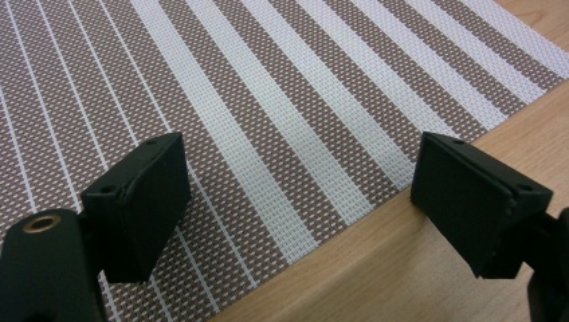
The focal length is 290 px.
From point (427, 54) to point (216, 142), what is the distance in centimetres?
9.9

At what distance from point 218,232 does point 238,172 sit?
0.072ft

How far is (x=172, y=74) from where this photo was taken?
0.400 ft

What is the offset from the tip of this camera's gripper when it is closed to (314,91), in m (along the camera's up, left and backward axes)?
(0.023, -0.007, -0.011)

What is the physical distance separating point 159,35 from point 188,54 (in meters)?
0.019

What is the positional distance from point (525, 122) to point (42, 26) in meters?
0.213

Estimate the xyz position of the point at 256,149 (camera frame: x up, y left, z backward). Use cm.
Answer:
(0.4, 1.0, -10.8)

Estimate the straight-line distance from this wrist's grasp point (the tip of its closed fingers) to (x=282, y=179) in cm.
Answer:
1.3

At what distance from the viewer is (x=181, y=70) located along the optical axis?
4.83 inches

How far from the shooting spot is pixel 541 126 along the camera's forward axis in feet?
0.371

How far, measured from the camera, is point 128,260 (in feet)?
0.212

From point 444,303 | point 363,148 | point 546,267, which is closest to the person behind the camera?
point 546,267

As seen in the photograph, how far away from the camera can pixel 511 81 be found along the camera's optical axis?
122mm

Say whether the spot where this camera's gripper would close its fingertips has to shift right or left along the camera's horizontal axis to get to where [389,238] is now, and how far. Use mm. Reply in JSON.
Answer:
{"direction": "right", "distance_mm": 30}

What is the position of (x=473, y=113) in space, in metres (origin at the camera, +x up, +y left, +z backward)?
(0.019, -0.075, -0.115)

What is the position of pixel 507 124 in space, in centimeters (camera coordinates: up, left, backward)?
(1.5, -8.7, -11.3)

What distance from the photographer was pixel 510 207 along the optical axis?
59 millimetres

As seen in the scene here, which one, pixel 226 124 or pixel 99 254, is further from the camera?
pixel 226 124

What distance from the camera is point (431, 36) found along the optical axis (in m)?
0.132

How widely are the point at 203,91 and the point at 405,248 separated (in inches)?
3.73

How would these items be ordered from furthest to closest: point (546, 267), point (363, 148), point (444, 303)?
1. point (363, 148)
2. point (444, 303)
3. point (546, 267)

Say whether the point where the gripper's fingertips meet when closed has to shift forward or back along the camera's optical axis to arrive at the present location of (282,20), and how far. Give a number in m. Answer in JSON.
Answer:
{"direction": "forward", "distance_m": 0.027}

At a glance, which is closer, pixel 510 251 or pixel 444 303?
pixel 510 251

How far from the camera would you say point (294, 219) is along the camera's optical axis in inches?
3.82

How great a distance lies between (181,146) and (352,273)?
6.5 cm

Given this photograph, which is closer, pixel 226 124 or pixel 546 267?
pixel 546 267

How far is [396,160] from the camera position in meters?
0.106
